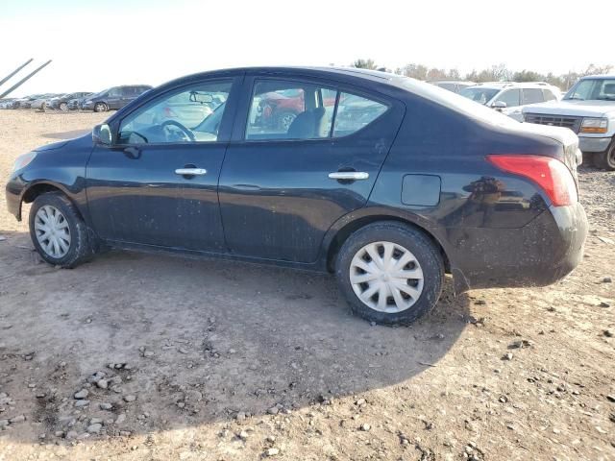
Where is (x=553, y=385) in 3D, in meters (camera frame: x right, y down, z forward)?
(1.39, 0.88, 2.93)

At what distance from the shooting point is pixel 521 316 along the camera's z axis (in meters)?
3.77

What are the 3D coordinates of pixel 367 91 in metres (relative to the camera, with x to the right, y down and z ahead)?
(0.41, -0.95, 3.54)

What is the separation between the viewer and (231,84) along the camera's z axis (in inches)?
156

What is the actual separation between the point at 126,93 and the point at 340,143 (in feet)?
103

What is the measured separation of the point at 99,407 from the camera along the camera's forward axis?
2740 millimetres

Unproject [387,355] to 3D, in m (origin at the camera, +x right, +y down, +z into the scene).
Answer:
(0.50, 0.78, 3.24)

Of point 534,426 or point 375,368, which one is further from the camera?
point 375,368

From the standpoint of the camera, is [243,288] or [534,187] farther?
[243,288]

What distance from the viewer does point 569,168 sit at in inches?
129

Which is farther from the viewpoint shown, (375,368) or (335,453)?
(375,368)

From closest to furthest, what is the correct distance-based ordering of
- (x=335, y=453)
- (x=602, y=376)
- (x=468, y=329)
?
(x=335, y=453) → (x=602, y=376) → (x=468, y=329)

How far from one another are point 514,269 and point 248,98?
7.30ft

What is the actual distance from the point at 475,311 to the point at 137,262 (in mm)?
3039

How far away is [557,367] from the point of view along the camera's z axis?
10.2 ft

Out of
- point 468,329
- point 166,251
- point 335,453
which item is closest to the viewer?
point 335,453

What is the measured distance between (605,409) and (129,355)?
273cm

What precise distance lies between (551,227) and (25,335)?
3455 millimetres

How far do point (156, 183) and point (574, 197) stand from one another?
296 centimetres

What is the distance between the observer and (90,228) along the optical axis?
4.53 m

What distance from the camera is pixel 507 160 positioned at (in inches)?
123

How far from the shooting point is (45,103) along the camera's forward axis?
35938 mm

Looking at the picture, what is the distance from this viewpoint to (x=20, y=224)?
20.1 feet
